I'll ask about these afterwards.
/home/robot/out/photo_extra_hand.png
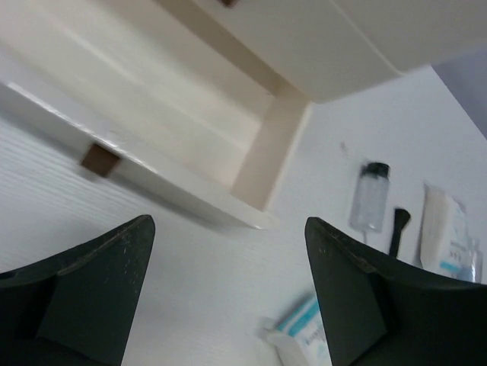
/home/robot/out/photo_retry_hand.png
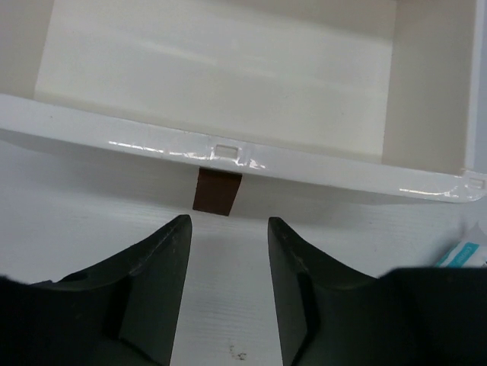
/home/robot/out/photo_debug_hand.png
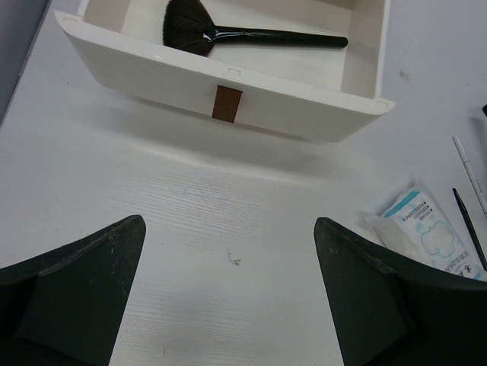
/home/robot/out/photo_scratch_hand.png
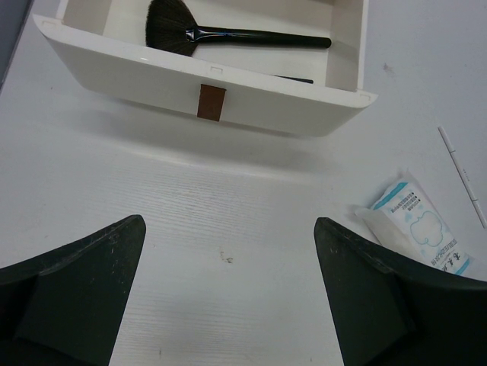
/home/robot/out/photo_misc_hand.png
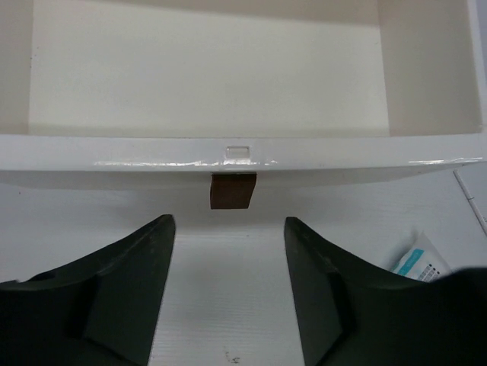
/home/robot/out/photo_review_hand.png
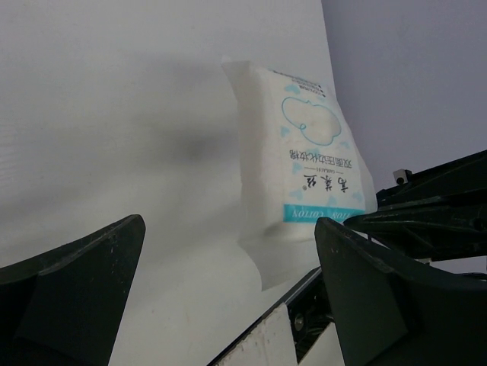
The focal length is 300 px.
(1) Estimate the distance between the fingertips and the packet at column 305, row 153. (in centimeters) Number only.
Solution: 6.8
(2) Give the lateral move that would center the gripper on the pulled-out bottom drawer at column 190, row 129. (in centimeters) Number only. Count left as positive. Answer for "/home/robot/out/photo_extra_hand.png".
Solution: 4.3
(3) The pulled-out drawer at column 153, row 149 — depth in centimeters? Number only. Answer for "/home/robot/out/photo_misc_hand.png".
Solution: 11.3
